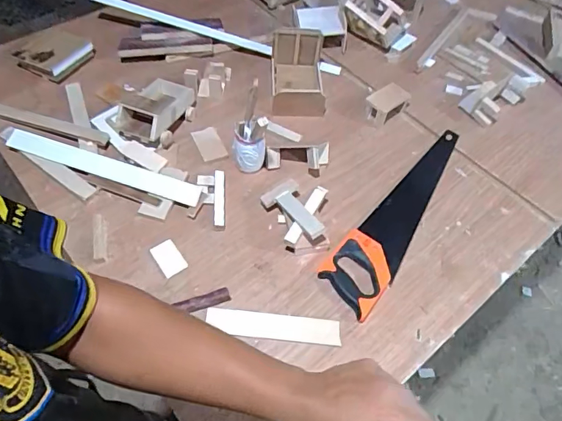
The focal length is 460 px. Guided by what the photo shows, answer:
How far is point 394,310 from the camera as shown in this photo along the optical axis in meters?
0.799

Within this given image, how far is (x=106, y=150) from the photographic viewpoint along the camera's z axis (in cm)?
92.9

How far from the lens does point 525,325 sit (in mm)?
1571

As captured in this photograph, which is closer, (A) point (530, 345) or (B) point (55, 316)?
(B) point (55, 316)

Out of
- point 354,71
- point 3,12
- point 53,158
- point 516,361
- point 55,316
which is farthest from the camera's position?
point 3,12

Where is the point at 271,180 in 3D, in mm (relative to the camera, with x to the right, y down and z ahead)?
(-19, -62, 938)

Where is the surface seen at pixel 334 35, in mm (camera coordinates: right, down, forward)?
(133, -441, 1147)

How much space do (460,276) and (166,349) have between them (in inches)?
24.25

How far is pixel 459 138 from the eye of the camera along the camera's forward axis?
3.430 feet

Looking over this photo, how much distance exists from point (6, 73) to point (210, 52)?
0.475 metres

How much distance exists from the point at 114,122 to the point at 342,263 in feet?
1.813

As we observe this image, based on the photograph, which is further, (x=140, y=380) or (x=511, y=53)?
(x=511, y=53)

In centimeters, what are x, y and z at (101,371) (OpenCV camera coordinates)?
(-16.0, 14.4, 40.4)

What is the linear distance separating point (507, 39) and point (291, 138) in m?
0.704

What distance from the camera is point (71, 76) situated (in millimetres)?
1033

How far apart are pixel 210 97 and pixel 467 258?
64.1 centimetres

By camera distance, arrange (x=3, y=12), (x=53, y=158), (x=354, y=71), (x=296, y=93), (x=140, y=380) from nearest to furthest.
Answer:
(x=140, y=380) → (x=53, y=158) → (x=296, y=93) → (x=354, y=71) → (x=3, y=12)

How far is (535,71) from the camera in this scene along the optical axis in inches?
46.57

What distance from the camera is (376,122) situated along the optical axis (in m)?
1.062

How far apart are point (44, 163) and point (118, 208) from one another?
18.4cm

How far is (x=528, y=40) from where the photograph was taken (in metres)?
1.179

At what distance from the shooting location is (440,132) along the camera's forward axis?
3.465 feet

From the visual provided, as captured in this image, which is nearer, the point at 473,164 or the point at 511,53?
the point at 473,164
